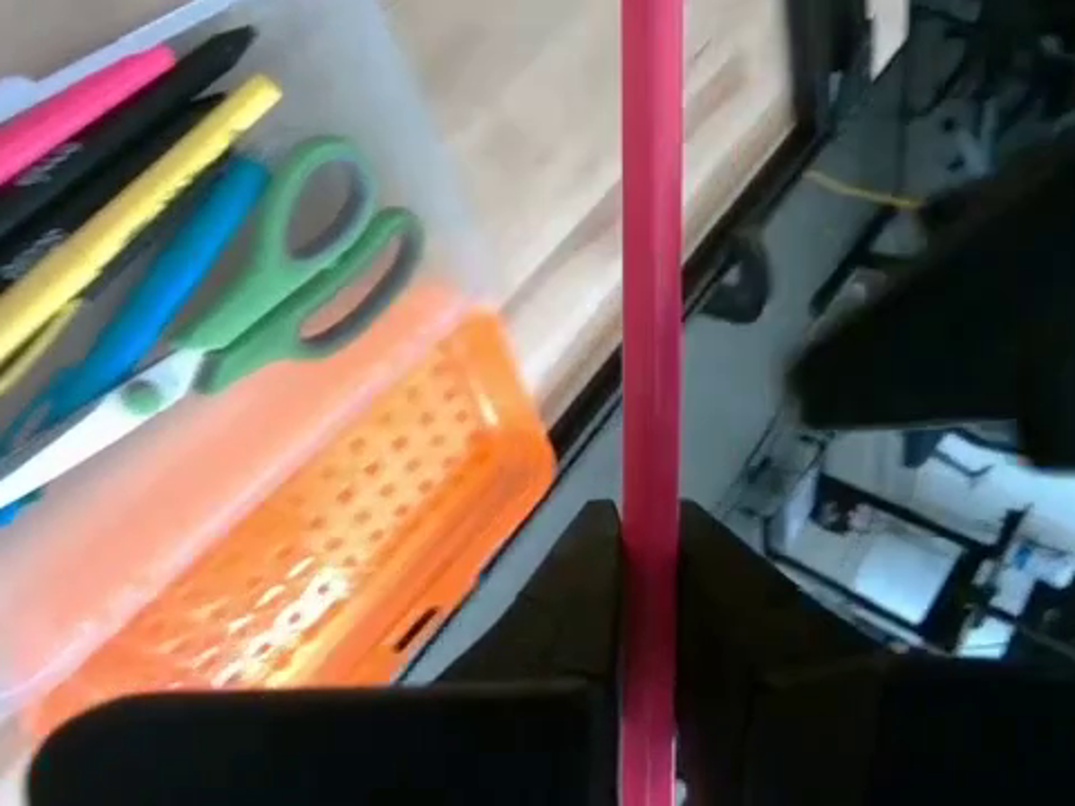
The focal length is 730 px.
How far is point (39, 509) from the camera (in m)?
0.225
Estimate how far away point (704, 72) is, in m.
0.413
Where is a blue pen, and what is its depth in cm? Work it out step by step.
Position in the image: (81, 383)
Opposite edges: (47, 426), (263, 166)
Span in the image = √((263 − 47)² + (426 − 166)²) = 338 px
True span ≈ 10.1 cm
Depth = focal length × true span ÷ span in the image = 730 × 10.1 ÷ 338 = 21.8 cm
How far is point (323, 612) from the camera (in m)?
0.334
